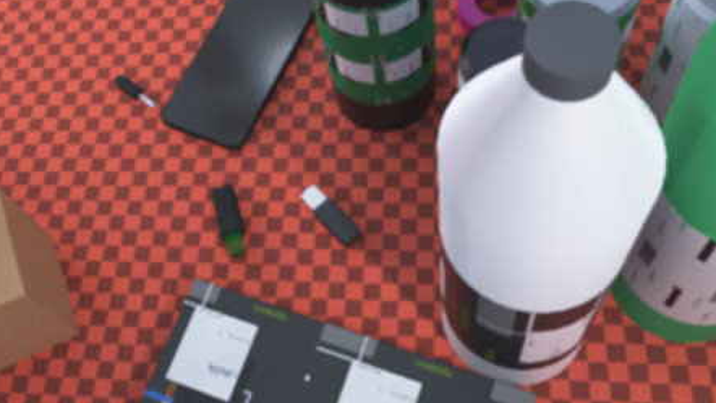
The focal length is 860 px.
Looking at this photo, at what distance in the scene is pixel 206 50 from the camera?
65.6 cm

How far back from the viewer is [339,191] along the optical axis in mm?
607

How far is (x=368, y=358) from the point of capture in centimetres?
53.5

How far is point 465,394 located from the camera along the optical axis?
1.711 feet

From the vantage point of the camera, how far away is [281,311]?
0.551 m

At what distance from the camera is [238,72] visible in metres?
0.645

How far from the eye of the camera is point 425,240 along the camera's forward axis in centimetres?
58.7
